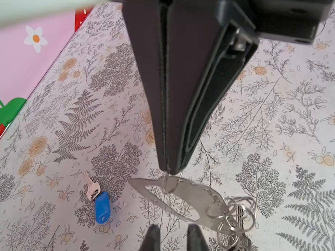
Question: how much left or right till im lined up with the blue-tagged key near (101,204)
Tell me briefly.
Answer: Best guess: 10.3 cm to the left.

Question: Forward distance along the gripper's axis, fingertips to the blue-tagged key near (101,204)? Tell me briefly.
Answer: 17.2 cm in the pointing direction.

